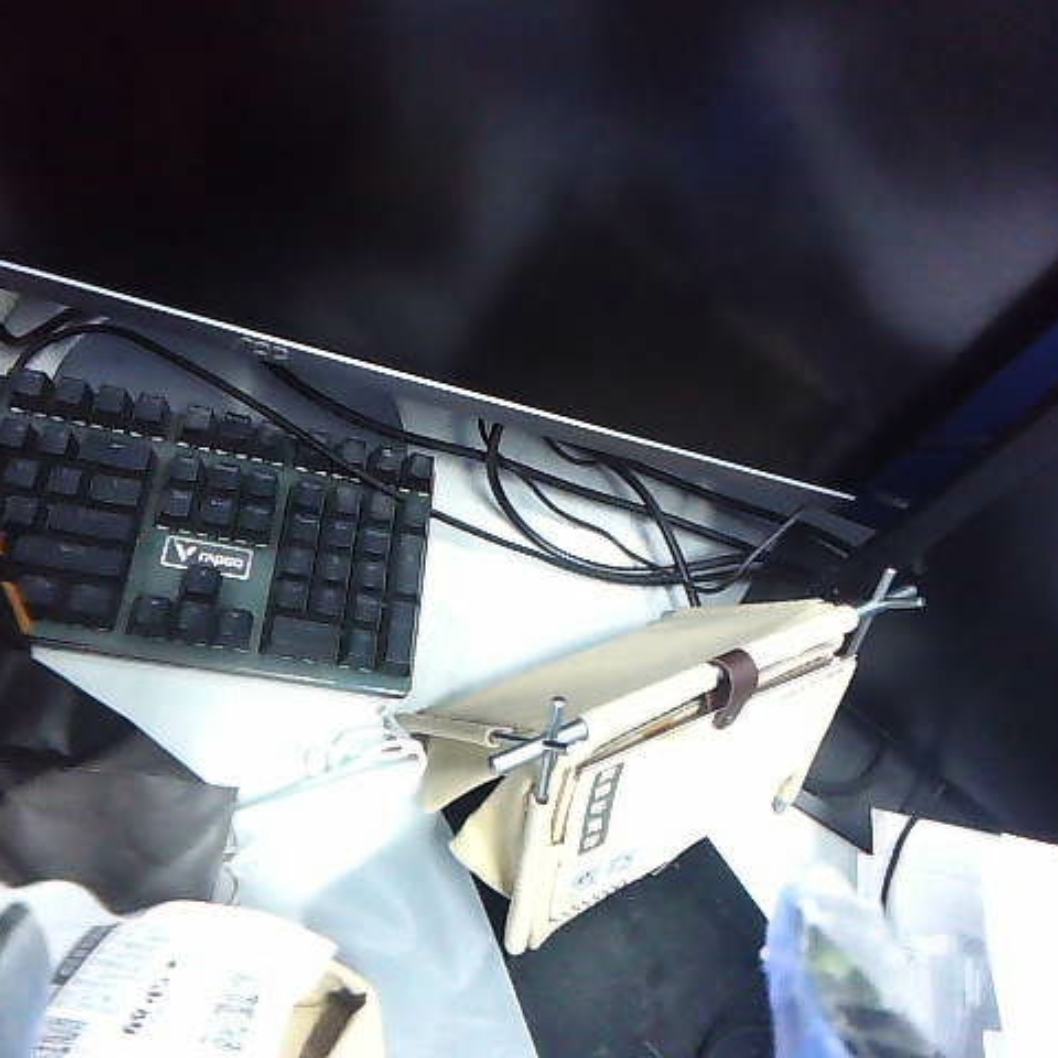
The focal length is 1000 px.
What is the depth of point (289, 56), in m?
0.34
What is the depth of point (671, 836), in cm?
51.0
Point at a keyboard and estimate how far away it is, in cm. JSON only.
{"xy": [190, 534], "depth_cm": 50.8}
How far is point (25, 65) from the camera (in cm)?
34.7
